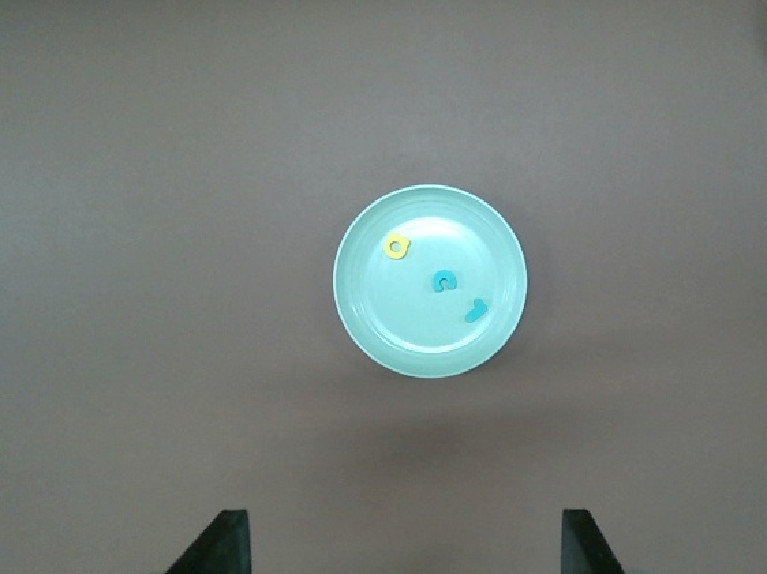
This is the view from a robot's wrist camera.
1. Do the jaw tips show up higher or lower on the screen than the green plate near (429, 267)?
lower
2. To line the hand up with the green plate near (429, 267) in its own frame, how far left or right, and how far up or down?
3 millimetres left; 83 millimetres up
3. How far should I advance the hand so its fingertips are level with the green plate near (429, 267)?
~397 millimetres
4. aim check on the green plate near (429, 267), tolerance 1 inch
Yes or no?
no
